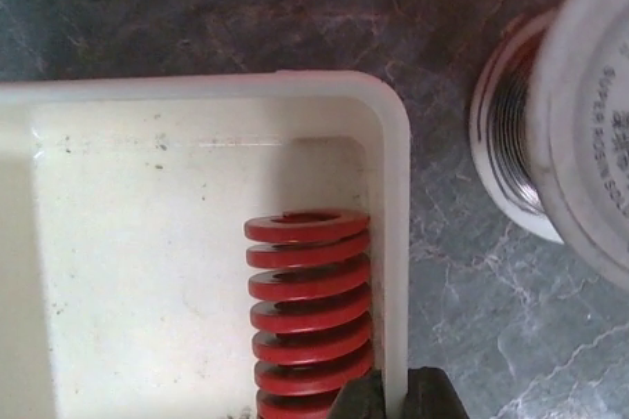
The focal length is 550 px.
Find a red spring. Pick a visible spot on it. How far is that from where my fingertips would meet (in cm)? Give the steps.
Where the fingertips would meet: at (375, 405), depth ≈ 9.6 cm
Red spring: at (313, 342), depth ≈ 12.4 cm
Ahead = object depth - fingertip depth = 12.4 - 9.6 = 2.8 cm
Right of the fingertips ≈ -1.4 cm
Down from the fingertips ≈ -0.5 cm
Straight-line distance = sqrt(ahead^2 + right^2 + down^2) = sqrt(2.8^2 + (-1.4)^2 + (-0.5)^2) = 3.2 cm
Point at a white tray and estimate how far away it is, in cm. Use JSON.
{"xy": [97, 199], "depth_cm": 14.5}
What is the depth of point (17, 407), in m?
0.141
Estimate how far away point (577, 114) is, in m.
0.087
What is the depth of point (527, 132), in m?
0.088
